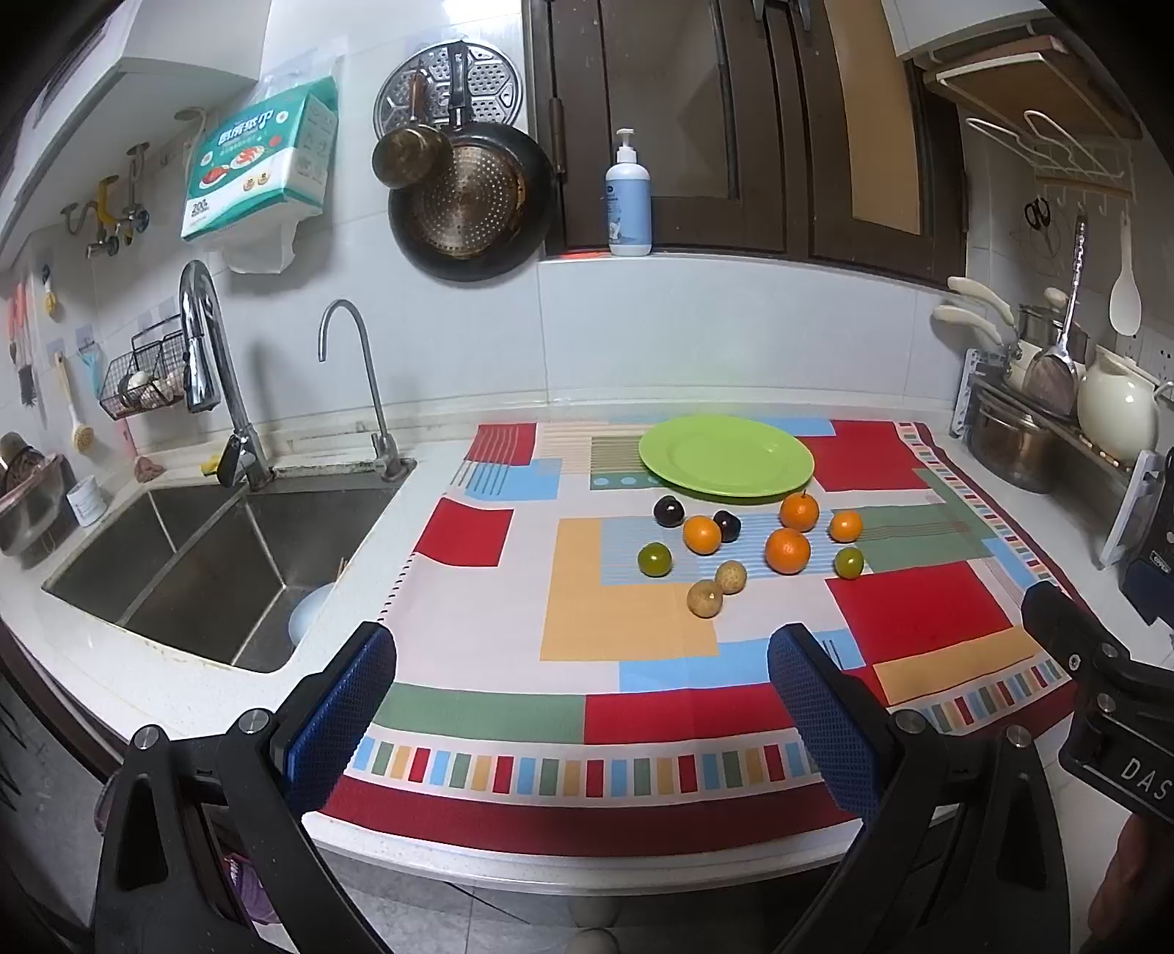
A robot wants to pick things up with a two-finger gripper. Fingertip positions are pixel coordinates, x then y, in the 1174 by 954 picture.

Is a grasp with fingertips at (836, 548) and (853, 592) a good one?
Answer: Yes

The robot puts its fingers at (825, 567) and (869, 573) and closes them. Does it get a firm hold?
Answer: Yes

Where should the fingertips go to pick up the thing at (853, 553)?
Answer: [[818, 567], [875, 571]]

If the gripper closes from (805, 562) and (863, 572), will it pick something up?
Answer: No

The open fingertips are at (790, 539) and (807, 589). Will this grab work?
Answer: Yes

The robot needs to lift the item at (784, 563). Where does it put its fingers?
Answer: [[751, 560], [817, 563]]

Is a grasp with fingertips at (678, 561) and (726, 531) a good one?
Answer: No

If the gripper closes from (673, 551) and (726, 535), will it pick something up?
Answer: No

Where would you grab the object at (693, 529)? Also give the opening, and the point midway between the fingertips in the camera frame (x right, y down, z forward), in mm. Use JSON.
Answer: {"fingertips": [[679, 535], [723, 551]], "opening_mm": 46, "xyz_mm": [107, 40, 395]}

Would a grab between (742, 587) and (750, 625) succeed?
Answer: No

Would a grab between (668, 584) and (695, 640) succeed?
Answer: No

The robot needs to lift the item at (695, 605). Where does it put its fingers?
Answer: [[689, 580], [721, 633]]

